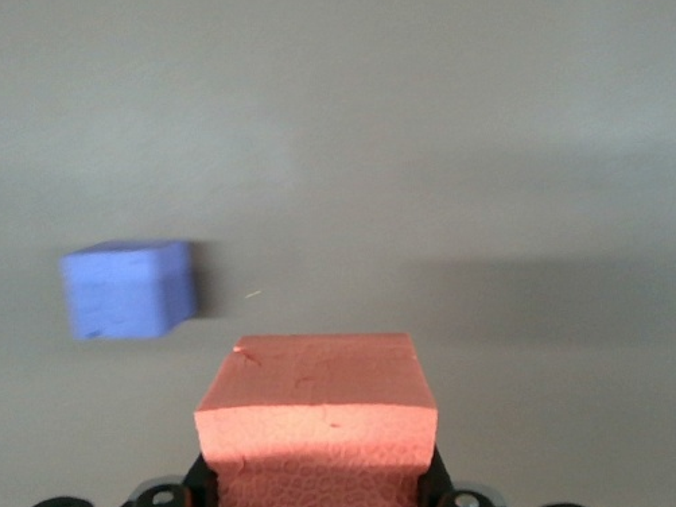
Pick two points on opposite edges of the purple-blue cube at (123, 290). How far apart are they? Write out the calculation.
Real size ≈ 8.8 cm
Opposite edges: (65, 294), (194, 286)
Size in pixels = √((194 - 65)² + (294 - 286)²) = 129 px
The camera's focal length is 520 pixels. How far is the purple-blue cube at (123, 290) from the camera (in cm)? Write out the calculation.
Depth = focal length × real size / size in pixels = 520 × 8.8 / 129 = 35.5 cm
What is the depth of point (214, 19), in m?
0.358
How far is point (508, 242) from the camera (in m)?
0.382
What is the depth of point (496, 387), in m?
0.405
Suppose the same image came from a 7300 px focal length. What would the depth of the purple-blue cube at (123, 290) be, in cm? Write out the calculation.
Depth = focal length × real size / size in pixels = 7300 × 8.8 / 129 = 498.0 cm
